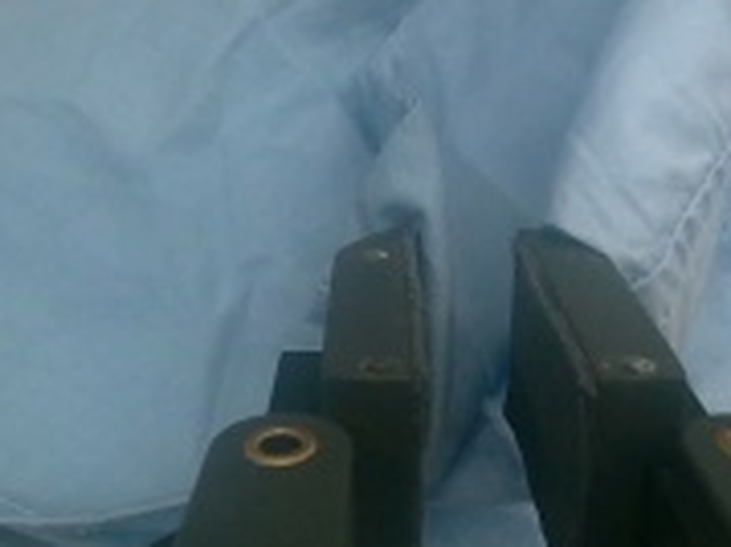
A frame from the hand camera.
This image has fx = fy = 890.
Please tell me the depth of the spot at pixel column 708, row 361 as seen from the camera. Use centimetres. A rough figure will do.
12
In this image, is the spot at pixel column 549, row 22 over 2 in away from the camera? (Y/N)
Y
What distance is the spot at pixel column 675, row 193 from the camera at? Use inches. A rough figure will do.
4
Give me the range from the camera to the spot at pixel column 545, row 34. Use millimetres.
140
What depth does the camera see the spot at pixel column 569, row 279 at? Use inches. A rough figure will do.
4
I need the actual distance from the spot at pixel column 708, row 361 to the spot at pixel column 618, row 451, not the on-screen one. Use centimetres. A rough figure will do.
6
